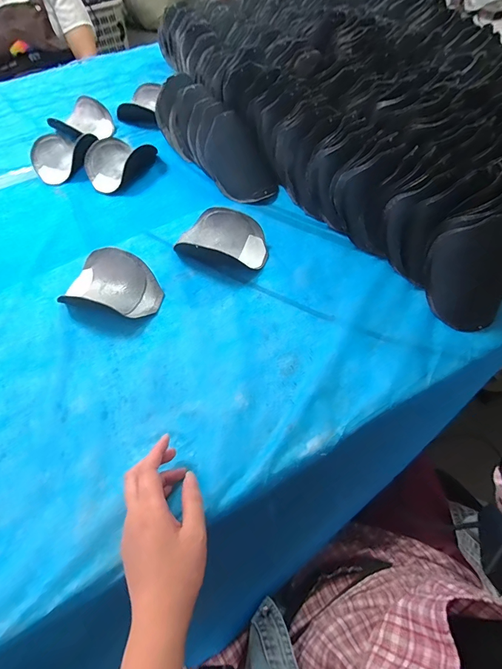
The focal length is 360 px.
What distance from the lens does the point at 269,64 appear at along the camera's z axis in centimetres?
63.7

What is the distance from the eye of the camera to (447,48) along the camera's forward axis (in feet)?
2.066

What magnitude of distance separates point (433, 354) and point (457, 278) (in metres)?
0.094

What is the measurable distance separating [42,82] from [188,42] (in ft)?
1.484

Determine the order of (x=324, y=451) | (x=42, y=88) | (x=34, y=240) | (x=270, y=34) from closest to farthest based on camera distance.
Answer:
(x=324, y=451) → (x=34, y=240) → (x=270, y=34) → (x=42, y=88)

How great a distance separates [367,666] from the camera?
24.1 centimetres

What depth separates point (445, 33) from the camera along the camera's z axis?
2.049 feet

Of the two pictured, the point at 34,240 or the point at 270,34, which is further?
the point at 270,34

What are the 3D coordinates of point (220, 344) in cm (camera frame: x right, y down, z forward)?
(-3.8, 1.3, 45.5)

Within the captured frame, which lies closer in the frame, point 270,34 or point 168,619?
point 168,619

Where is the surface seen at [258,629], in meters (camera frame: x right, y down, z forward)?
(0.007, 0.291, 0.350)

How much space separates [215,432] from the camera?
1.286ft

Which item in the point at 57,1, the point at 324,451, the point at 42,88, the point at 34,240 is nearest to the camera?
the point at 324,451

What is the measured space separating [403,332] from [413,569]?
28.0cm

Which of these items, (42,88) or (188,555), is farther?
(42,88)

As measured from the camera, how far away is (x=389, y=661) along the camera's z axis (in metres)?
0.234

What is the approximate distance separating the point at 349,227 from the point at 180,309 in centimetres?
27.4

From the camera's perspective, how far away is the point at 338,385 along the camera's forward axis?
0.423 meters

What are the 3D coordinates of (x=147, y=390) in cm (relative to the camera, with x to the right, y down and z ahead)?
(-12.5, 6.8, 43.0)

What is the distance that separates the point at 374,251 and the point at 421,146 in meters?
0.140

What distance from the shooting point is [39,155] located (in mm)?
672

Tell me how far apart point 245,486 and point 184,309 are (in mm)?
246

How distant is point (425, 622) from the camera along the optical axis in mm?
225
